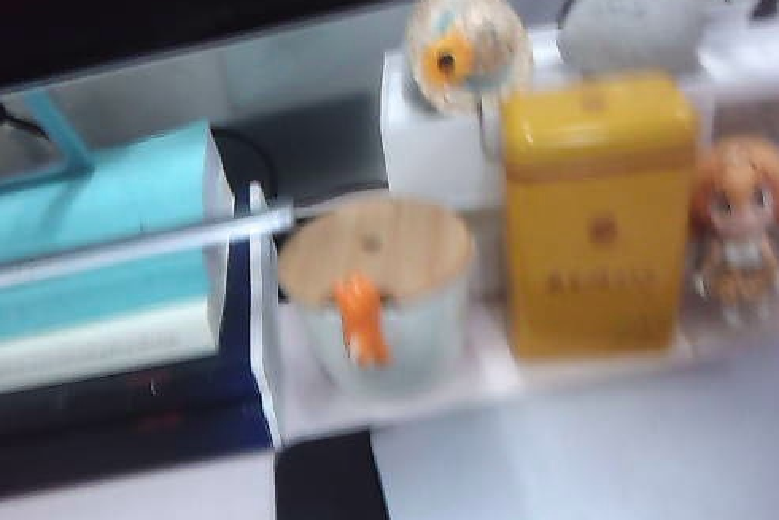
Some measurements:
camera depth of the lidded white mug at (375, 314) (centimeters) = 33.4
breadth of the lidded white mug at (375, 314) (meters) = 0.091
